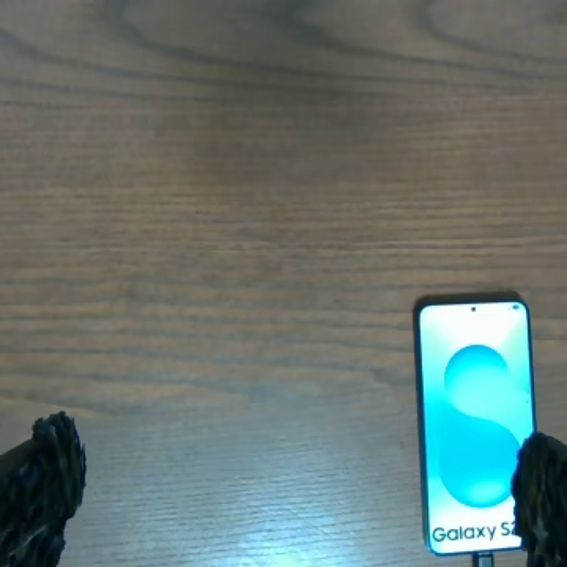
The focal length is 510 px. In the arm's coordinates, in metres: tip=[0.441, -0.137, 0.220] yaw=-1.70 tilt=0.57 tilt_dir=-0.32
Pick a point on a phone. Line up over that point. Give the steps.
Phone: at (473, 328)
Spot straight below the gripper: (251, 373)
Gap right in the picture ≈ 0.139 m
Gap up in the picture ≈ 0.030 m
Picture right, in the arm's axes = (cos(yaw), sin(yaw)) = (cos(-1.70), sin(-1.70)) = (-0.129, -0.992)
Picture up, in the arm's axes = (-sin(yaw), cos(yaw)) = (0.992, -0.129)
Move = gap right × picture right + gap up × picture up = 0.139 × (-0.129, -0.992) + 0.030 × (0.992, -0.129) = (0.012, -0.142) m
Goal = tip + move = (0.441, -0.137) + (0.012, -0.142) = (0.453, -0.279) m
Distance to move = √(0.012² + (-0.142)²) = 0.143 m
Already lined up (within 0.02 m)? 0.143 ≥ 0.02, so no
